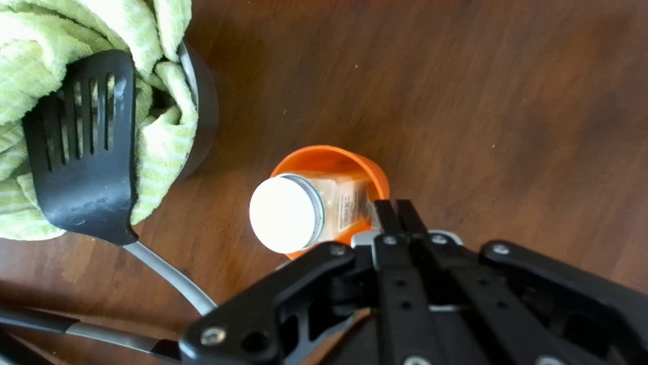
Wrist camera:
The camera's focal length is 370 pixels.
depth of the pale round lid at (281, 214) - 20 cm
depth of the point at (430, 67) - 29 cm
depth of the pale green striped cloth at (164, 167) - 22 cm
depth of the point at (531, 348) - 7 cm
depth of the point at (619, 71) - 29 cm
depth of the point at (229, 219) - 32 cm
